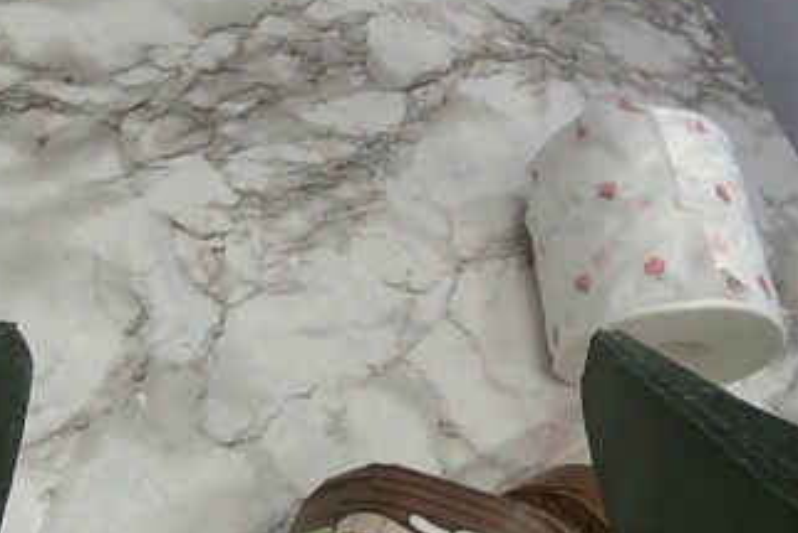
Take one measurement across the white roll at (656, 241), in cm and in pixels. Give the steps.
Physical size ≈ 10.3 cm
Edges: (536, 264), (751, 224)
Size in the image = sqrt((751 - 536)^2 + (264 - 224)^2) = 219 px
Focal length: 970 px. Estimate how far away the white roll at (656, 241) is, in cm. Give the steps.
Distance = focal length * physical size / size in the image = 970 * 10.3 / 219 = 45.6 cm
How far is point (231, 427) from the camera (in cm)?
38.2
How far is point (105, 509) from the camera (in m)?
0.339
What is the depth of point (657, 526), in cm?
12.0
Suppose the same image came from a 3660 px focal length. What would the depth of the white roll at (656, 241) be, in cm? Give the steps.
Distance = focal length * physical size / size in the image = 3660 * 10.3 / 219 = 172.1 cm
